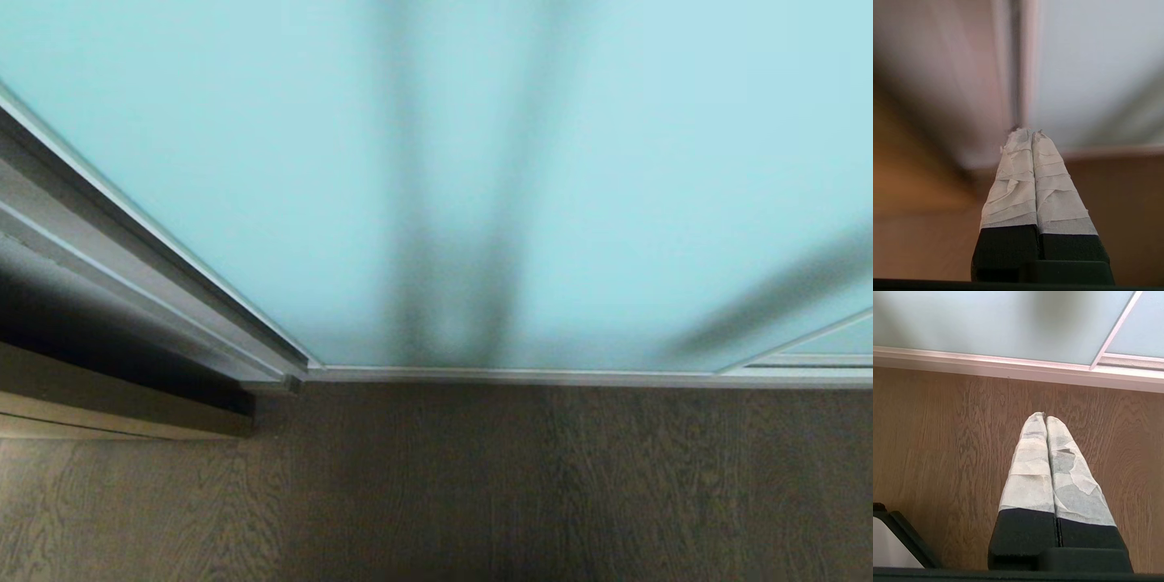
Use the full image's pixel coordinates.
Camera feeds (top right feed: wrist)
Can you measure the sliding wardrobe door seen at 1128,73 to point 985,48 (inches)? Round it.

That's roughly 10 inches.

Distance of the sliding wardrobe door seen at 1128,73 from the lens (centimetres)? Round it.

It's roughly 44 centimetres from the lens.

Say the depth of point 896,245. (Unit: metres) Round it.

It's about 0.76 metres away.

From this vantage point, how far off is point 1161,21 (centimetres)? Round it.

About 34 centimetres.

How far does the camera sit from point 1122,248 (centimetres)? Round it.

Estimated at 78 centimetres.

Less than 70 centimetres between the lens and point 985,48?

Yes.

